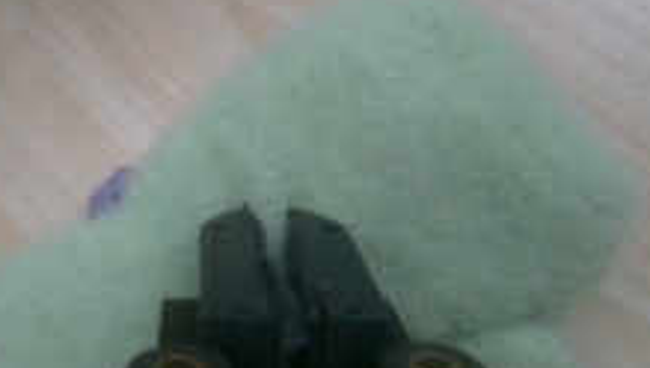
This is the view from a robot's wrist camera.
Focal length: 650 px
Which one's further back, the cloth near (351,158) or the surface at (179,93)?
the surface at (179,93)
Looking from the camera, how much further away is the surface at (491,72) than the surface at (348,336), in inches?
2.4 inches
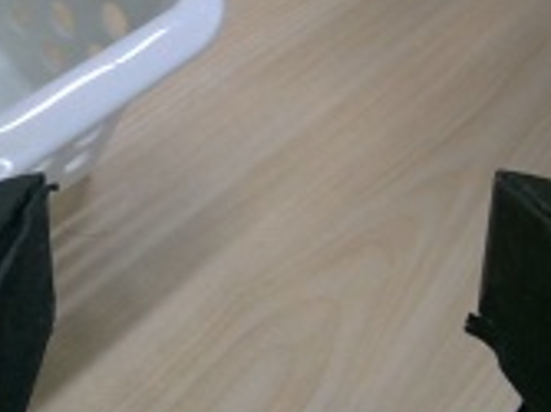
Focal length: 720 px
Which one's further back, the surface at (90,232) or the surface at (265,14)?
the surface at (265,14)
